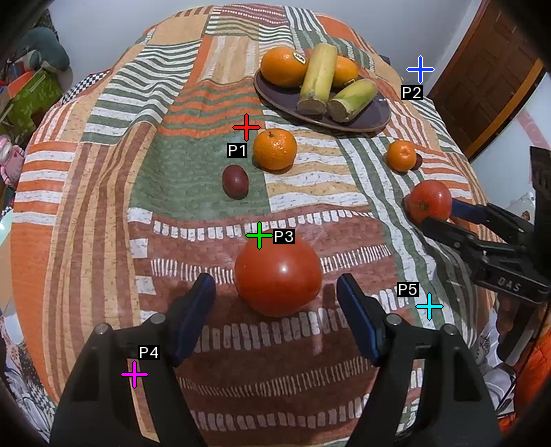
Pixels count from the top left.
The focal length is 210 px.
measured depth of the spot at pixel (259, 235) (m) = 0.113
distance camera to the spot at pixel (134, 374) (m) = 0.091
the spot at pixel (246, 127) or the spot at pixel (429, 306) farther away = spot at pixel (246, 127)
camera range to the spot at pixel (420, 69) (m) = 1.254
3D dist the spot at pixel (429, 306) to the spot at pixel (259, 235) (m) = 0.138
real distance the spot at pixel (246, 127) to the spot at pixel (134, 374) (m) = 0.238
